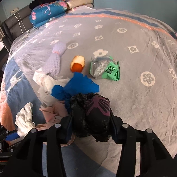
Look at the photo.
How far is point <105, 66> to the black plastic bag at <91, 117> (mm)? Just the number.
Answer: 121
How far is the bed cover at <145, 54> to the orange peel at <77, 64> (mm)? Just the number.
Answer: 219
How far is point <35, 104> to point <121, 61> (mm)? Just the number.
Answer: 265
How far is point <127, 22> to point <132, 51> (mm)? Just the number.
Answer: 287
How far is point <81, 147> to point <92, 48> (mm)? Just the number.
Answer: 289
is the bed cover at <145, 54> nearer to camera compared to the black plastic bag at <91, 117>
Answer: no
